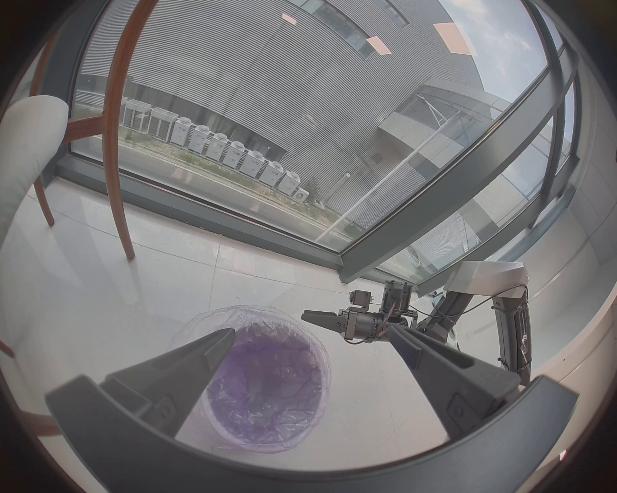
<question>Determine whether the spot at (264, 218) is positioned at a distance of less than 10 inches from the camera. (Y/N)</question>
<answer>N.</answer>
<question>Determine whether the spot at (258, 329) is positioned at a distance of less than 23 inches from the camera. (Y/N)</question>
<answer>Y.</answer>
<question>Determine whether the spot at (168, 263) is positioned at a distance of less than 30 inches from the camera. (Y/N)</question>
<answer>Y.</answer>
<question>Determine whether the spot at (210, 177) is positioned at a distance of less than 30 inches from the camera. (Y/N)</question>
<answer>Y.</answer>
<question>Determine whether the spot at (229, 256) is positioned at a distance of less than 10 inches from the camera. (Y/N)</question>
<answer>N.</answer>
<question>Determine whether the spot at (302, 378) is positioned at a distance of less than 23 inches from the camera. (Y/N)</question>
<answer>Y.</answer>
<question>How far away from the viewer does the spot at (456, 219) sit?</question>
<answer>Around 35.4 inches.</answer>
